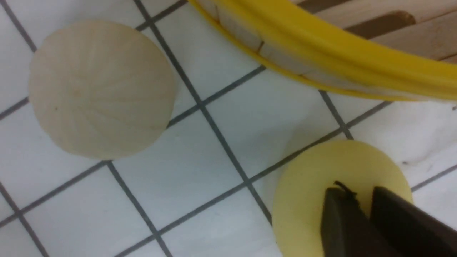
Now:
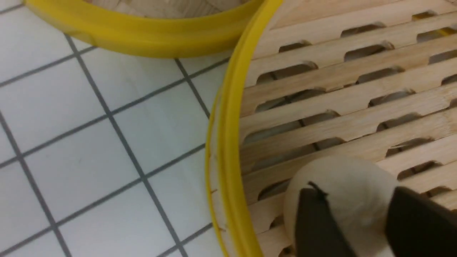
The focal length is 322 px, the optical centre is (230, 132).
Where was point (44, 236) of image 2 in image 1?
out of view
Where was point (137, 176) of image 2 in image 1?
out of view
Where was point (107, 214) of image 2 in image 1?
out of view
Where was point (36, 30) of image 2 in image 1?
out of view
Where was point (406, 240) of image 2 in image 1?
on the gripper
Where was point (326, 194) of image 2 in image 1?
on the gripper
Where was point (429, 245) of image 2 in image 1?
on the gripper
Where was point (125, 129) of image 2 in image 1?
out of view
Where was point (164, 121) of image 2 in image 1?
out of view
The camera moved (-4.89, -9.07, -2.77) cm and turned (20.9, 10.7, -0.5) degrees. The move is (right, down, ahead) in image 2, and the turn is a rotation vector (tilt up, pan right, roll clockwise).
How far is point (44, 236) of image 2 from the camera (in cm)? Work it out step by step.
Same point in image 1: out of view, so can't triangulate
Depth ≈ 15.8 cm
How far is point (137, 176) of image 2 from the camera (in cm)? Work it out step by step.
Same point in image 1: out of view, so can't triangulate
Depth ≈ 17.3 cm
